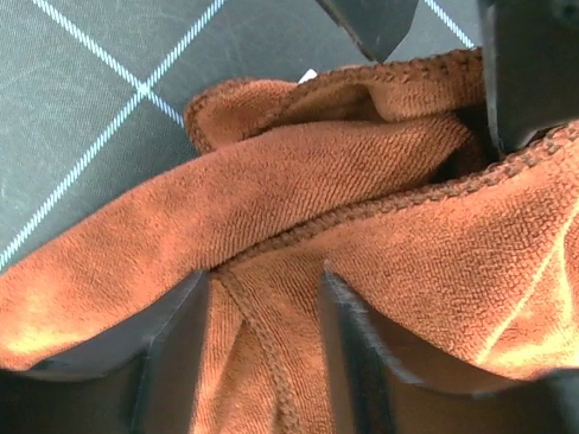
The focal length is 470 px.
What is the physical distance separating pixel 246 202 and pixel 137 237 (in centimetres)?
4.4

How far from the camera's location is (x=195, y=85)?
0.19 metres

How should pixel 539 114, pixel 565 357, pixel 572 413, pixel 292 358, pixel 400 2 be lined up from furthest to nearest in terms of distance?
1. pixel 565 357
2. pixel 292 358
3. pixel 400 2
4. pixel 539 114
5. pixel 572 413

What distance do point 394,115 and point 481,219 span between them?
3.5cm

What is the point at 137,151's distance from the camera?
18.3 centimetres

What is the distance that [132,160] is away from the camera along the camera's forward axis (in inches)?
7.22

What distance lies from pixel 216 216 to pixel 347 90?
54 millimetres

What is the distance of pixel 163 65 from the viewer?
7.18 inches

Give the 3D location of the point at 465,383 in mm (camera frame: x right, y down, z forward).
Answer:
(25, 23, 65)

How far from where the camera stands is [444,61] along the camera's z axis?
0.11 meters

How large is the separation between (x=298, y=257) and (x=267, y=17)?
104mm

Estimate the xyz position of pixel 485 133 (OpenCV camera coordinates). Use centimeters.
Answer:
(5.1, -2.2, 12.4)

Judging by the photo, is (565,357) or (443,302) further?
(565,357)

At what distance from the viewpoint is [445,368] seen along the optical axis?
3.06 inches

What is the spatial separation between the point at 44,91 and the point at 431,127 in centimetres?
14.2

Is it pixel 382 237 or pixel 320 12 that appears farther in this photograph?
pixel 320 12

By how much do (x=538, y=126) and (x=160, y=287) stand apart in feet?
0.39

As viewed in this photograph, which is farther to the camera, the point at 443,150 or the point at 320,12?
the point at 320,12

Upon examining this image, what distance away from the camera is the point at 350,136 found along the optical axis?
0.13 metres

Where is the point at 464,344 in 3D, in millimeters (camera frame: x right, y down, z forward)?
(48, 35, 129)

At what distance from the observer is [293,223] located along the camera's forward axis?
13.5cm

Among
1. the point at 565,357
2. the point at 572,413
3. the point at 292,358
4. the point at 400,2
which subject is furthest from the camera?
the point at 565,357

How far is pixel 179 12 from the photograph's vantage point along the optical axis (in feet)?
0.60
